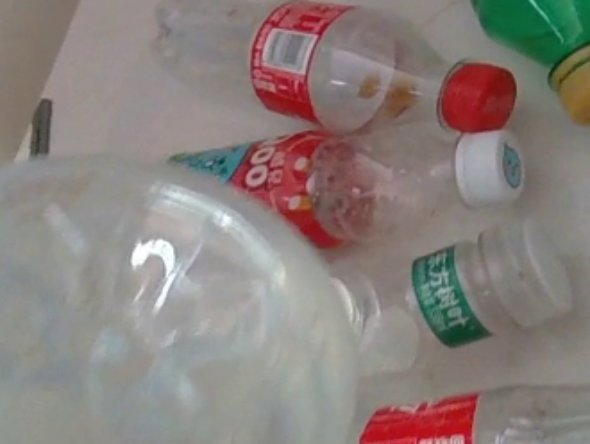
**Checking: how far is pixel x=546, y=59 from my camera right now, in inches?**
11.8

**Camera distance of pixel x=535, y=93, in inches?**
13.3

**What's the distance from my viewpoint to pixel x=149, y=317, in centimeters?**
8.7

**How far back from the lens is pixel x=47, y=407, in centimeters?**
7.7

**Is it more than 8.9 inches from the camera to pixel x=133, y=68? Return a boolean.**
true

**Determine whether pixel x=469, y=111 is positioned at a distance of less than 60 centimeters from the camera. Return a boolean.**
true

